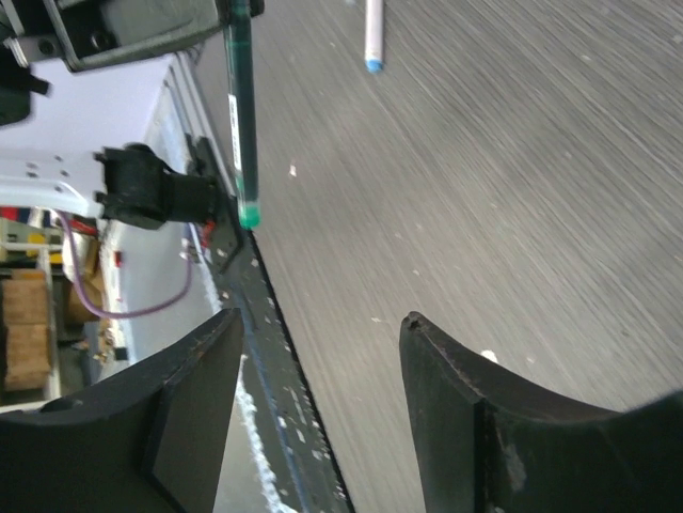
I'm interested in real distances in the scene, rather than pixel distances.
> Find the distance between the spot at [589, 48] and the spot at [549, 74].
2.4 cm
> Find the distance between the spot at [60, 375] and the spot at [450, 151].
427.2 cm
> Find the distance between the spot at [565, 221] and the spot at [203, 356].
23.5 cm
> Does the spot at [589, 48] appear deeper in the image than the spot at [203, 356]? (yes/no)
Yes
> Would the spot at [605, 438] be more than 2 cm from the camera in this shot? (yes/no)
Yes
> Depth to the spot at [565, 221], please.
26.9 cm
> Check which of the spot at [60, 375] and the spot at [549, 74] is farther from the camera.
The spot at [60, 375]
> How far into the scene is the spot at [450, 151], counting from the camera?
33.1 cm
